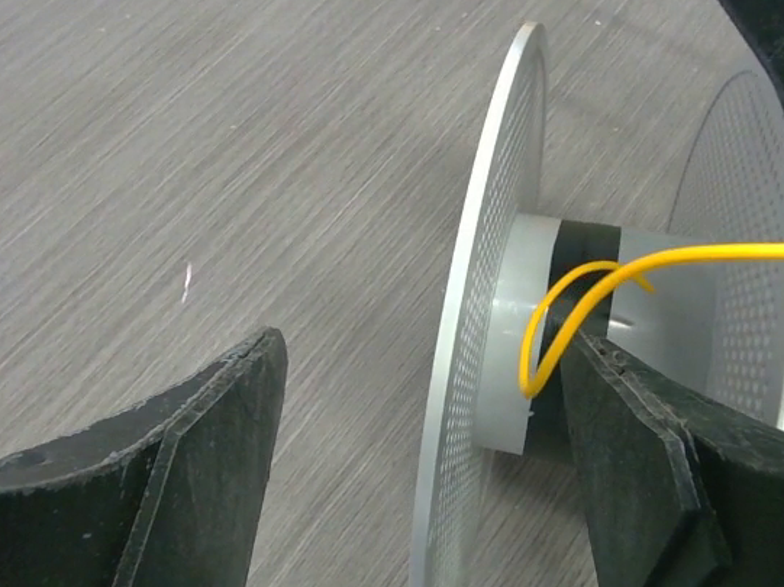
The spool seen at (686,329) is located 3in from the end effector's fingertips.
